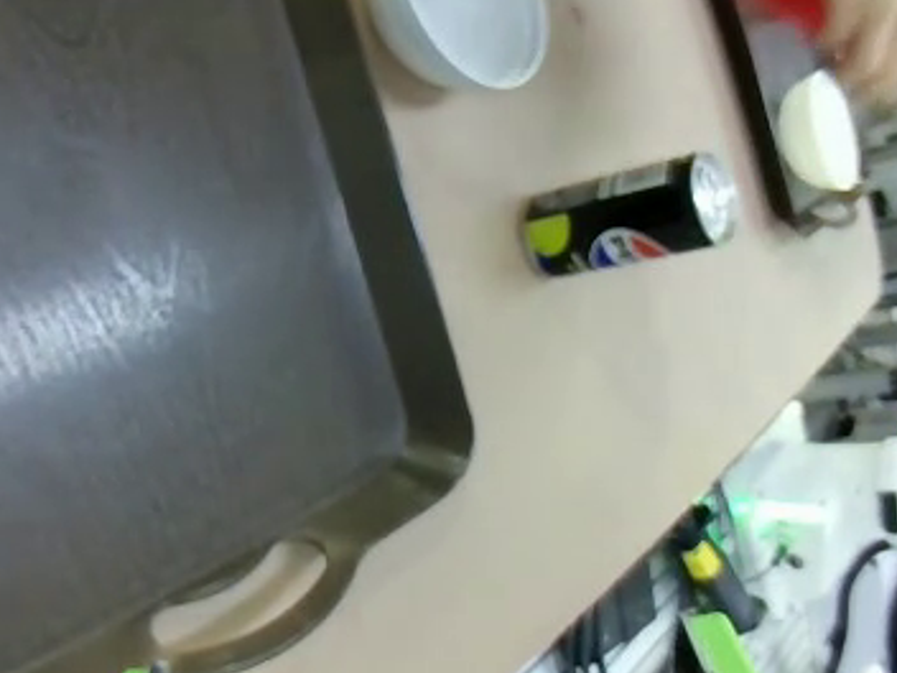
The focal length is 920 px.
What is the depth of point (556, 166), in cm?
55.9
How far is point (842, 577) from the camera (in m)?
0.957
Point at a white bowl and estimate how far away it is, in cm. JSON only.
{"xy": [457, 1], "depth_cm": 50.1}
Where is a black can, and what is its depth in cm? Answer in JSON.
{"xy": [661, 210], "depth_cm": 45.8}
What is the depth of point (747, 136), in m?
0.789
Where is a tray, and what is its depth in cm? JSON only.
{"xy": [90, 291], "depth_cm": 33.3}
